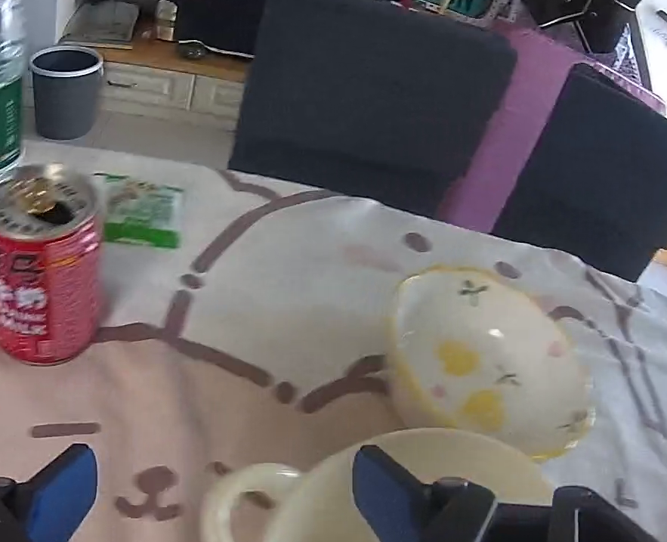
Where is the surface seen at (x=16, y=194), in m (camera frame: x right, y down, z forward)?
(-0.151, -0.040, 0.240)

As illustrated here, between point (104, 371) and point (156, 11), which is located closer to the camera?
point (104, 371)

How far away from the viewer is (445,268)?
0.386 meters

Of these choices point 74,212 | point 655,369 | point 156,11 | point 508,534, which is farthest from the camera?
point 156,11

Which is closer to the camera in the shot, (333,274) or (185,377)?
(185,377)

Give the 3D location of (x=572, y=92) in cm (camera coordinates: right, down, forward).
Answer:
(43.1, -31.4, 89.8)

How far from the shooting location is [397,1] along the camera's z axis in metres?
1.725

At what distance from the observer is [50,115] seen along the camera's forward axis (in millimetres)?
1641

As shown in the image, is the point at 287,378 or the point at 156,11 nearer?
the point at 287,378

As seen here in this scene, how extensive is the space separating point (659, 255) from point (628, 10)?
51.21 inches

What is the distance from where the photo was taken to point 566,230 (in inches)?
42.31

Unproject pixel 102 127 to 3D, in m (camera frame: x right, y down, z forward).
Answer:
(-0.782, -0.516, 1.802)

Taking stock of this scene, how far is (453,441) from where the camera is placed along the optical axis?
263 mm

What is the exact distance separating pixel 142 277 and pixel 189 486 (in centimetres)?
14.6

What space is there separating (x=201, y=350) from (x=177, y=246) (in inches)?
3.57

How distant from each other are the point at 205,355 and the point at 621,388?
0.344 m

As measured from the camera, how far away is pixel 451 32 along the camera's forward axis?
2.471 ft

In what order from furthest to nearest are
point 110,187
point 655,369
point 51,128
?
point 51,128 > point 655,369 > point 110,187

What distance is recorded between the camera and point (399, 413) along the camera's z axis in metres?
0.334

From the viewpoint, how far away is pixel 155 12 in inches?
75.72

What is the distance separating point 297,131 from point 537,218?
1.734ft

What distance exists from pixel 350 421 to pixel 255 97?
1.892 feet

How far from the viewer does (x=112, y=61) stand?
68.86 inches
